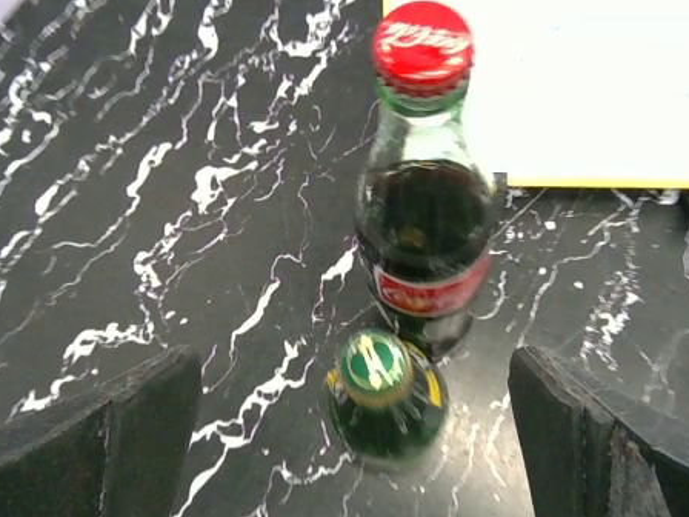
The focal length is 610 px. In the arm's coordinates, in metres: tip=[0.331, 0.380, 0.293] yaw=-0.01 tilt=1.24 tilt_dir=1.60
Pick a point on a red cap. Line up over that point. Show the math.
Red cap: pixel (422, 45)
Spot straight below the gripper: (392, 422)
Offset right in the image ≈ 0.018 m
Offset up in the image ≈ 0.074 m
Image right, in the arm's axes = (cos(yaw), sin(yaw)) = (cos(-0.01), sin(-0.01)) = (1.000, -0.010)
Image up, in the arm's axes = (-sin(yaw), cos(yaw)) = (0.010, 1.000)
Move = offset right × image right + offset up × image up = 0.018 × (1.000, -0.010) + 0.074 × (0.010, 1.000) = (0.019, 0.074) m
Goal = tip + move = (0.331, 0.380) + (0.019, 0.074) = (0.350, 0.454) m
Length of the move = √(0.019² + 0.074²) = 0.076 m
Already lined up (within 0.02 m)? 0.076 ≥ 0.02, so no
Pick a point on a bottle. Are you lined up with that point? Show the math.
Bottle: pixel (425, 205)
Spot straight below the gripper: (392, 422)
Offset right in the image ≈ 0.017 m
Offset up in the image ≈ 0.066 m
Image right, in the arm's axes = (cos(yaw), sin(yaw)) = (cos(-0.01), sin(-0.01)) = (1.000, -0.010)
Image up, in the arm's axes = (-sin(yaw), cos(yaw)) = (0.010, 1.000)
Move = offset right × image right + offset up × image up = 0.017 × (1.000, -0.010) + 0.066 × (0.010, 1.000) = (0.018, 0.066) m
Goal = tip + move = (0.331, 0.380) + (0.018, 0.066) = (0.349, 0.446) m
Length of the move = √(0.018² + 0.066²) = 0.068 m
Lined up (within 0.02 m)? 0.068 ≥ 0.02, so no
